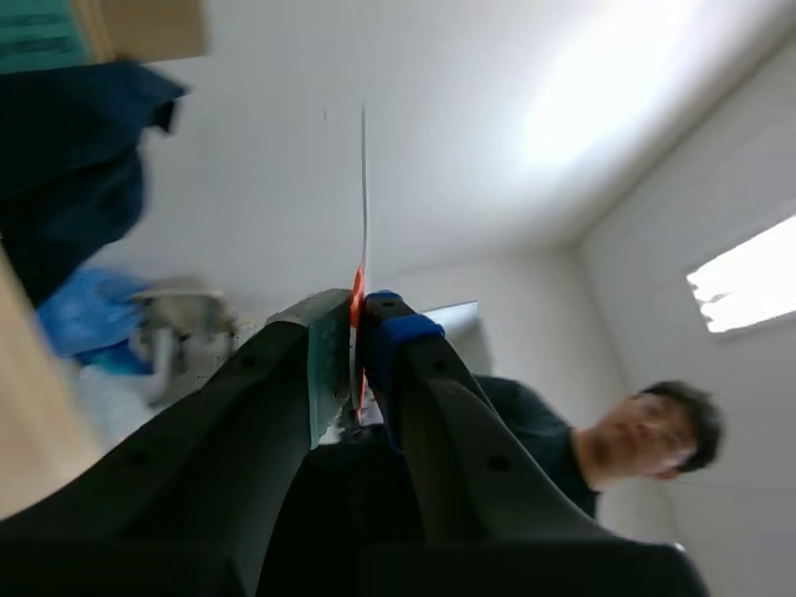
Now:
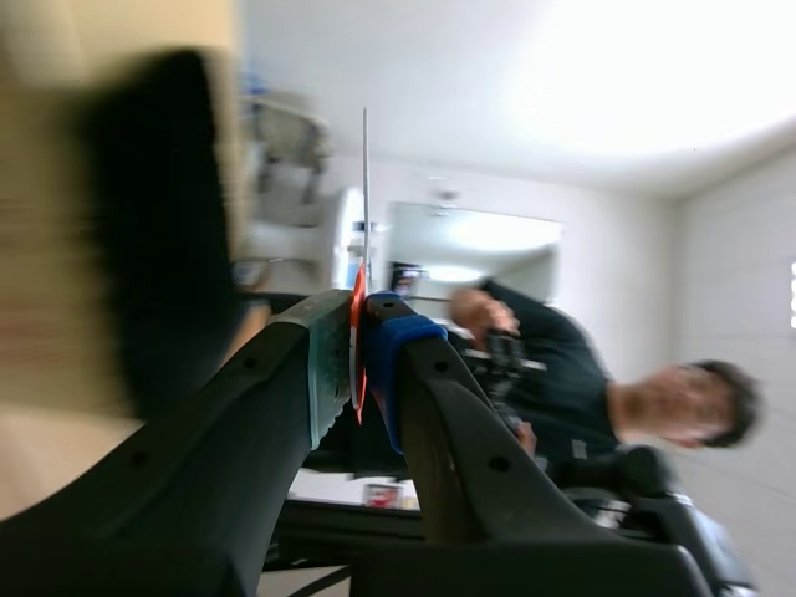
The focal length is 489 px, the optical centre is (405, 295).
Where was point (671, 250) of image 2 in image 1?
[583, 291]
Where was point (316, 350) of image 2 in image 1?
on the gripper
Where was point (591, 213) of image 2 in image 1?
[501, 282]
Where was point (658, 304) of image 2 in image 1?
[592, 343]
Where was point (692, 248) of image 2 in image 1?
[600, 283]
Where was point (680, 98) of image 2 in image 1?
[531, 174]
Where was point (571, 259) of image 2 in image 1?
[498, 331]
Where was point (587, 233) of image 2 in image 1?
[504, 301]
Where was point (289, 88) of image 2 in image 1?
[176, 273]
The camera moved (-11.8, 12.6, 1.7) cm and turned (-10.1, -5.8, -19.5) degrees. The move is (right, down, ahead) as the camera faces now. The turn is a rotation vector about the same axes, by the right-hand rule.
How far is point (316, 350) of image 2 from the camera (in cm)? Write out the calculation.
In image 1: it moves with the camera, so can't triangulate
Estimated depth ≈ 9.9 cm
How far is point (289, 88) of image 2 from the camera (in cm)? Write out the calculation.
In image 1: (176, 273)
Lens distortion: small
Corrected for the turn = (176, 273) rotated by (10.1, 5.8, 19.5) degrees = (261, 122)
Parallax in y = 122 − 88 = 34 px
Pixels from centre = 122 − 295 = -173 px
Depth = (focal length × move down − pixels from centre × move ahead) / parallax = (489 × 12.6 − (-173) × 1.7) / 34 = (6161.4 − (-294.1)) / 34 = 6455.5 / 34 = 189.9 cm
